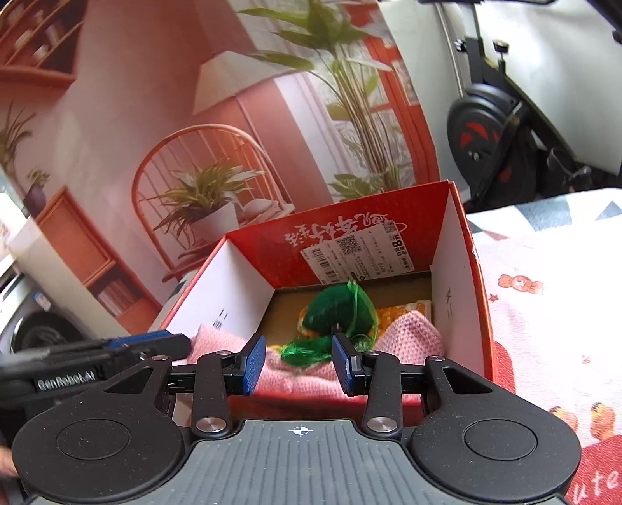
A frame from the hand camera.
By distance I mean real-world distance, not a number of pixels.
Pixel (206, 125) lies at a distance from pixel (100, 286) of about 63.3 centimetres.
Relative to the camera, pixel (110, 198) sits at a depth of 71.1 centimetres.
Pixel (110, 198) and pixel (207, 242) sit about 33.7 centimetres from each other.
